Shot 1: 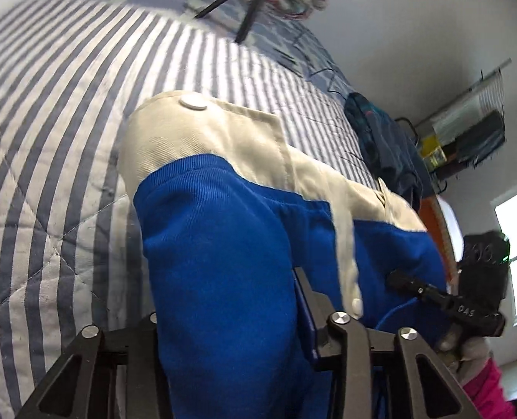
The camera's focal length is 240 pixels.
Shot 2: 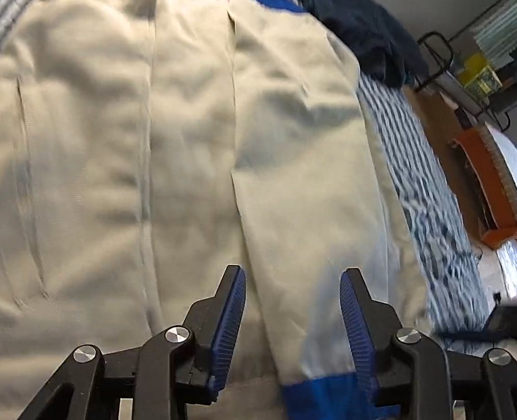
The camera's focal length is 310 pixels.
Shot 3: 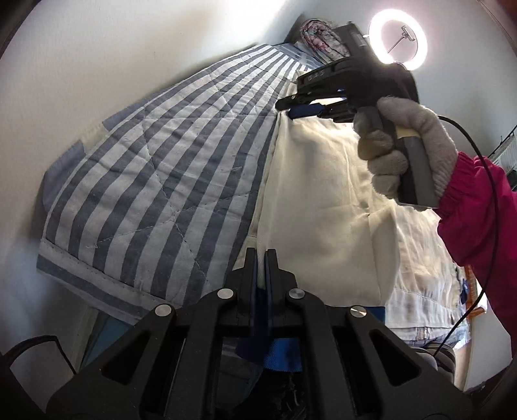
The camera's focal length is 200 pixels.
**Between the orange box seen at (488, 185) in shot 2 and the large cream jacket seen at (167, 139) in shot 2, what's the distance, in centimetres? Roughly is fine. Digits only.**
186

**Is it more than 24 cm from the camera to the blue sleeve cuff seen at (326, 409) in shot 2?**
No.

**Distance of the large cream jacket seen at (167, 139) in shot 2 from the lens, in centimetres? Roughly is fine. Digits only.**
21

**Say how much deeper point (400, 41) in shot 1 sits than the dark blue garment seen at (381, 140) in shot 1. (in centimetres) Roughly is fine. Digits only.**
79

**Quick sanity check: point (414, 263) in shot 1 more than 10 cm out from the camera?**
Yes.

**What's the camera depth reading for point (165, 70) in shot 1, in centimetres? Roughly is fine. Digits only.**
21

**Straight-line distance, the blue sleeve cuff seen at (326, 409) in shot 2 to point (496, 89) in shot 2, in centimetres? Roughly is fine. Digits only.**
290

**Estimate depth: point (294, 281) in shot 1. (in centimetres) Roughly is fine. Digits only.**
9

